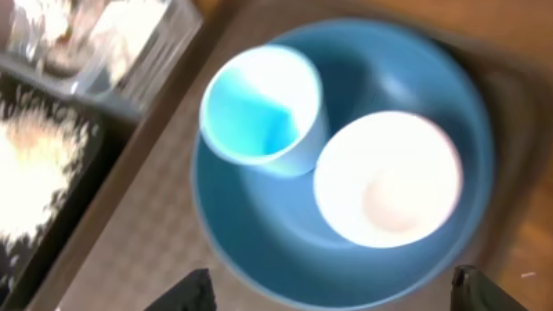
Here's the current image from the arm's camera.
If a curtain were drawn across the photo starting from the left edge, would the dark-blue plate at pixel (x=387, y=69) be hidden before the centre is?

no

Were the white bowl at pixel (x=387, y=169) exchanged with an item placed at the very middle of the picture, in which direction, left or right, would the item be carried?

right

